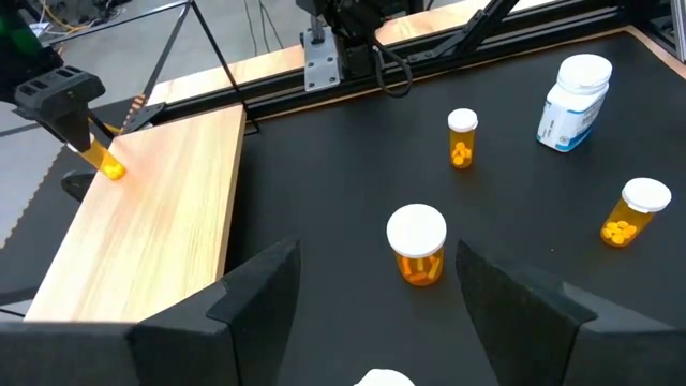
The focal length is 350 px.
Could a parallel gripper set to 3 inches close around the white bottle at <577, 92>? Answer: Yes.
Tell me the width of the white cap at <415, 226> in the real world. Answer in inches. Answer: 1.7
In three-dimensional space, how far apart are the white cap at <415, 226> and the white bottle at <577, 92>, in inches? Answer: 7.8
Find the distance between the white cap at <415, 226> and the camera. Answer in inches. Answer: 10.5
